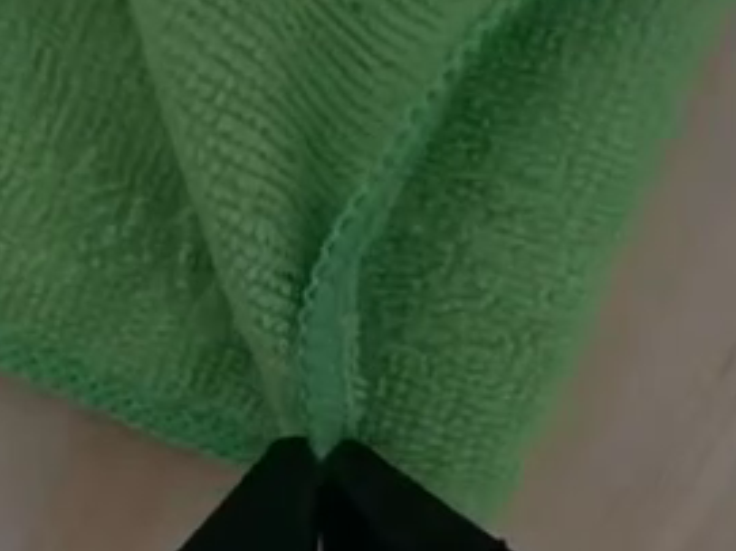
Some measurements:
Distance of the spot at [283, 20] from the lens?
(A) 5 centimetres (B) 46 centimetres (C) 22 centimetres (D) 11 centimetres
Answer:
D
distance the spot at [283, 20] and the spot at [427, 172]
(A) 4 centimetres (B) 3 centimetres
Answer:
B
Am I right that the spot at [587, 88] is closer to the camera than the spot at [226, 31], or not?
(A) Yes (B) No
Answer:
B
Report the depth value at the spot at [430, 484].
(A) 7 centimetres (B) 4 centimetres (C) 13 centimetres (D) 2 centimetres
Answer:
C
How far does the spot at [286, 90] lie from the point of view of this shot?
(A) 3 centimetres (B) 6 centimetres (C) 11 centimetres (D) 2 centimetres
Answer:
C
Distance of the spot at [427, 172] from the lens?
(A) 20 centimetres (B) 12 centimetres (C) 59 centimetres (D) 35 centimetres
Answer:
B
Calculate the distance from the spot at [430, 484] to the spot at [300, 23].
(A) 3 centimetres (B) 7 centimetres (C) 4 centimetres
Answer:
B
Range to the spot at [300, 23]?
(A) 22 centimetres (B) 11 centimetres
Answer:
B
